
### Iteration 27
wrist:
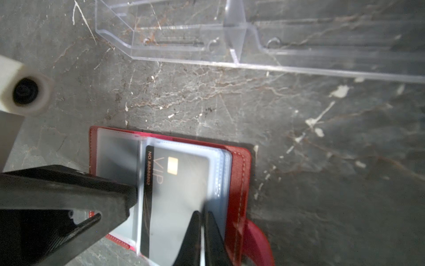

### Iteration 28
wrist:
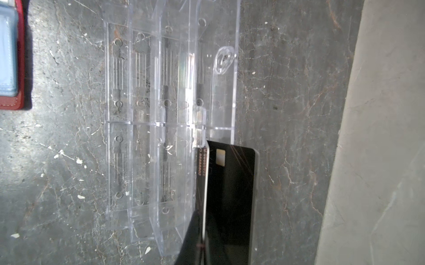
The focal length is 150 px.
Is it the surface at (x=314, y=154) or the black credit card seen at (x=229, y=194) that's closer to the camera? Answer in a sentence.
From the camera's viewpoint, the closer of the surface at (x=314, y=154) and the black credit card seen at (x=229, y=194) is the black credit card seen at (x=229, y=194).
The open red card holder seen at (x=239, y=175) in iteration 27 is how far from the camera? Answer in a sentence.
The photo places the open red card holder seen at (x=239, y=175) in iteration 27 at a depth of 0.091 m.
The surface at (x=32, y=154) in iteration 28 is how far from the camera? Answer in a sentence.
The surface at (x=32, y=154) in iteration 28 is at a depth of 0.147 m.
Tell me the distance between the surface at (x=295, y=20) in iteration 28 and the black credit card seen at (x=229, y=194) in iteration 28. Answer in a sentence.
Measured point to point, the surface at (x=295, y=20) in iteration 28 and the black credit card seen at (x=229, y=194) in iteration 28 are 0.283 m apart.
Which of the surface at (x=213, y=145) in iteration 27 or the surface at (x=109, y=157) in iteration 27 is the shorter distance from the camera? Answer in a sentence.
Of the surface at (x=213, y=145) in iteration 27 and the surface at (x=109, y=157) in iteration 27, the shallower in depth is the surface at (x=213, y=145) in iteration 27.
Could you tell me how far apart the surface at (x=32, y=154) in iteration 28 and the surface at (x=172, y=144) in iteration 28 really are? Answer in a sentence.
The vector from the surface at (x=32, y=154) in iteration 28 to the surface at (x=172, y=144) in iteration 28 has a length of 0.136 m.
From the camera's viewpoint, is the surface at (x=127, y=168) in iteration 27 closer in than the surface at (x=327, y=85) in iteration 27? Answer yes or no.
no
